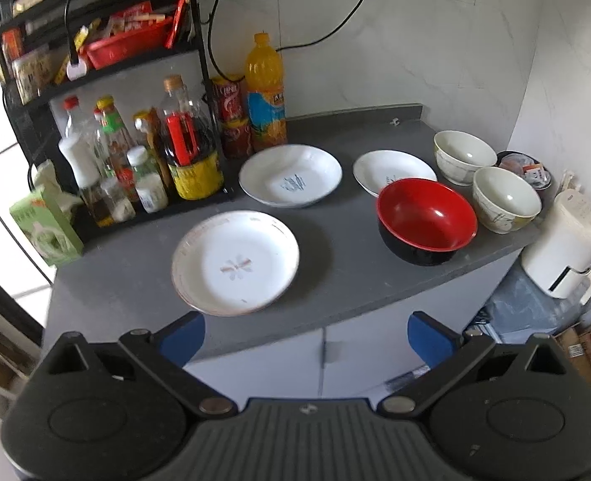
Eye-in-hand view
Tell me the distance from the camera to the counter at (344,270).
=> 18.7 in
Let me know the depth of the surface at (397,140).
=> 28.9 in
i need the depth for the surface at (328,127)
=> 30.0 in
Depth to the surface at (514,318), please.
=> 28.7 in
what is the distance from camera to the surface at (313,5) minus the distance to the surface at (132,392)
=> 18.7 in
